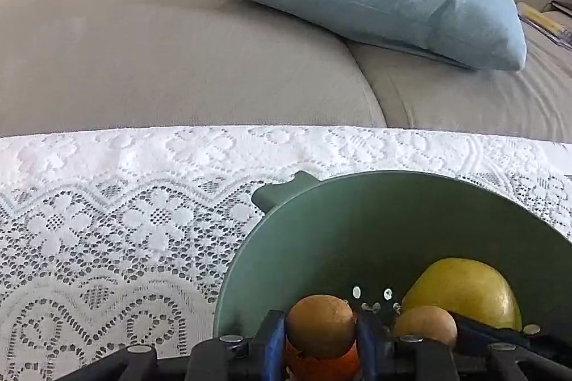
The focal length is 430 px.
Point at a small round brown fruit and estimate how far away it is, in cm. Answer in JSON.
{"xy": [321, 322], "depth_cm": 14.6}
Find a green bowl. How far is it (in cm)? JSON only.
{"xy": [368, 232], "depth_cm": 23.2}
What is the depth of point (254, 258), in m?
0.173
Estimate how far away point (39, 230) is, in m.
0.246
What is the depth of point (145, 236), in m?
0.263
